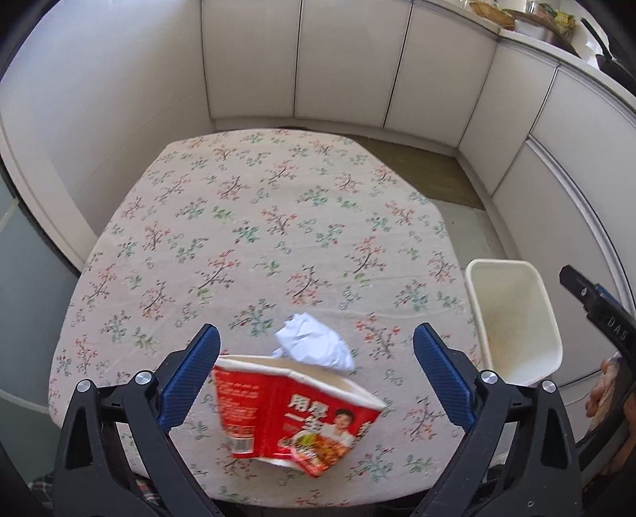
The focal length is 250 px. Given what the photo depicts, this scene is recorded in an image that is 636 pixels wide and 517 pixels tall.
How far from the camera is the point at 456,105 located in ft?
2.630

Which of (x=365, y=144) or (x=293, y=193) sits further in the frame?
(x=365, y=144)

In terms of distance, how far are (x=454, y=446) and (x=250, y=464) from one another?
0.749ft

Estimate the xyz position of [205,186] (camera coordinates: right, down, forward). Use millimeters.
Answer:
(-195, -127, 382)

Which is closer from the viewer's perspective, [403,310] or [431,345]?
[431,345]

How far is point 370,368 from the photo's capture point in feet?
0.814

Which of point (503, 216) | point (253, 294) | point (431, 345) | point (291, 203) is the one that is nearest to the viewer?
point (431, 345)

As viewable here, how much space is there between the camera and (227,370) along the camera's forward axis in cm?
17.1

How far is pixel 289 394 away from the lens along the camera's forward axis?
0.183m

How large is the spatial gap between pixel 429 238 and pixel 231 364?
1.097 feet

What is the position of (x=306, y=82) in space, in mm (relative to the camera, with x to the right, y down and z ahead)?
(-47, -717, 803)

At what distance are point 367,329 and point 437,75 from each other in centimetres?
103.7

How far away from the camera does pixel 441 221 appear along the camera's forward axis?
0.396 metres

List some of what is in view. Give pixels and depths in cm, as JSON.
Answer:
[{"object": "crushed red instant-noodle cup", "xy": [294, 414], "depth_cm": 17.8}, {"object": "crumpled white paper ball", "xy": [314, 344], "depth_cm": 20.2}]

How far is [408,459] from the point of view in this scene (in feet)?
0.610

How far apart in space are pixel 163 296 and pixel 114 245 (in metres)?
0.153

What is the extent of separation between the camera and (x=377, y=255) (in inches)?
13.22

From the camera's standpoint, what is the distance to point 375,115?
91.4 centimetres
